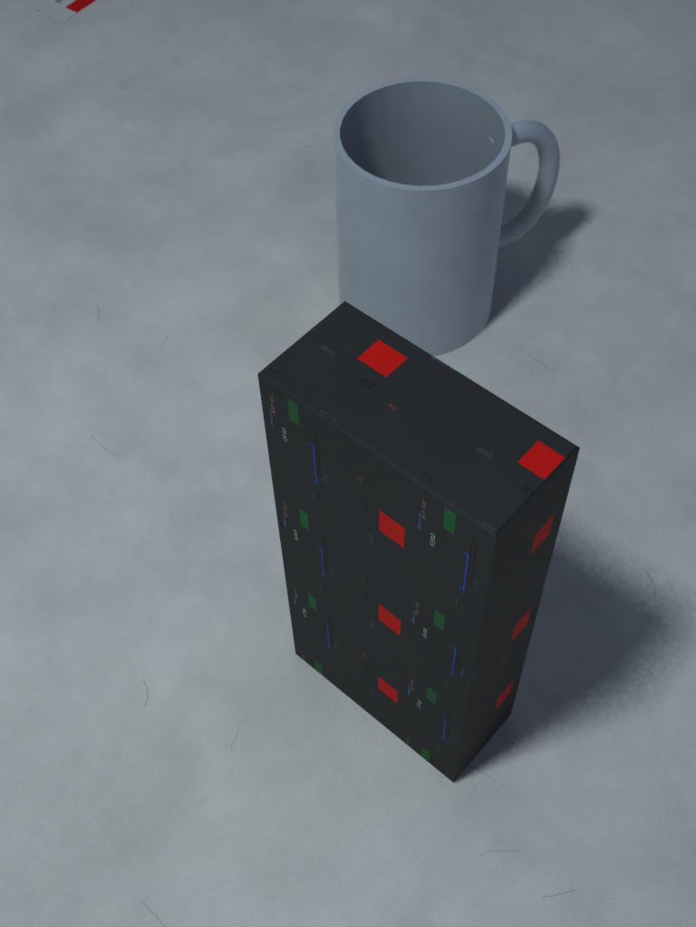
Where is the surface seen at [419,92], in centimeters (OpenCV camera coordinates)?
(3.2, -16.9, 49.2)

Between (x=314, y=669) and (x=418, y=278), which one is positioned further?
(x=418, y=278)

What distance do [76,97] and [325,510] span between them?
0.438 m

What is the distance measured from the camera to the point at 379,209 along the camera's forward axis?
18.07 inches

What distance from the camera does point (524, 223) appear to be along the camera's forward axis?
0.537 m

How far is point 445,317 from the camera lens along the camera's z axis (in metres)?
0.508

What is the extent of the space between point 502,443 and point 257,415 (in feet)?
0.805

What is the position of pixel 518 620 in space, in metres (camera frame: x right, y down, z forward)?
(0.053, 0.049, 0.336)

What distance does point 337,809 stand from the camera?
0.400 metres

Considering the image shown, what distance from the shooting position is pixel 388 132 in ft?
1.663

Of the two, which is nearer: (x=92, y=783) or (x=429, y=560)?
(x=429, y=560)

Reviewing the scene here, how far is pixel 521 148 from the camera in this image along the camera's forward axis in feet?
2.032

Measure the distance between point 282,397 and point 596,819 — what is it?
0.690 feet

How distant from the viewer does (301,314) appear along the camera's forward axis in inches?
21.53

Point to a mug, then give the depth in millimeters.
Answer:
(429, 231), 462 millimeters

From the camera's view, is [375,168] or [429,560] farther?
[375,168]

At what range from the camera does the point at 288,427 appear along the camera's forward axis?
30.4 cm

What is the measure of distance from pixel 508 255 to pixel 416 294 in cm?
9.8
